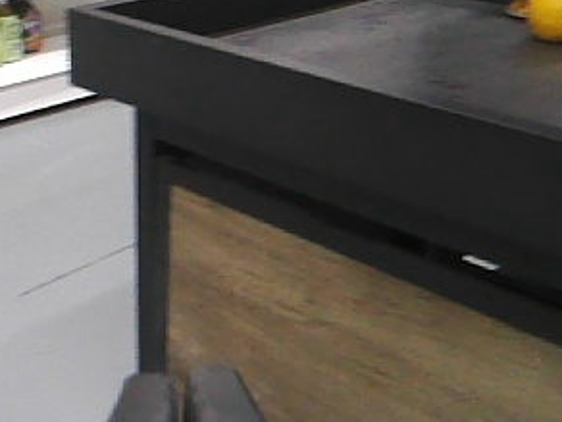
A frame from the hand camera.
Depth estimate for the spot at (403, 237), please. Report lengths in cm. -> The spot at (403, 237) has a depth from the camera of 103.5 centimetres.
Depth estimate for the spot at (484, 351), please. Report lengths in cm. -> The spot at (484, 351) has a depth from the camera of 99.0 centimetres.
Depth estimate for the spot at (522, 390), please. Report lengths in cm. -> The spot at (522, 390) has a depth from the camera of 97.1 centimetres.
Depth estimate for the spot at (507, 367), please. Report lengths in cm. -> The spot at (507, 367) has a depth from the camera of 97.7 centimetres.
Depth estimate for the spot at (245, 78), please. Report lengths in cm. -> The spot at (245, 78) has a depth from the camera of 100.3 centimetres.
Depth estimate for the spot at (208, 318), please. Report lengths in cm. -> The spot at (208, 318) has a depth from the camera of 127.1 centimetres.
